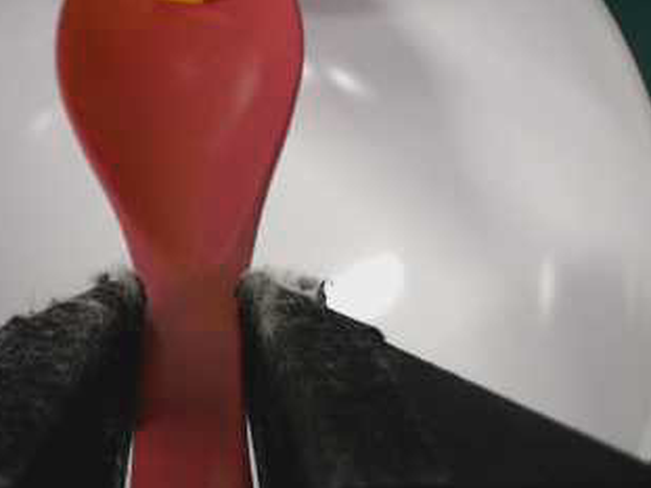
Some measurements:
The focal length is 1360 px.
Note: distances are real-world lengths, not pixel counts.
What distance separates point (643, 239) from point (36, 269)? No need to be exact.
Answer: 111 mm
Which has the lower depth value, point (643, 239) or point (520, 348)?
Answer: point (643, 239)
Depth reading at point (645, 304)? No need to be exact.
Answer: 191 mm
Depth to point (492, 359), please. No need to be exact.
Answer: 226 mm
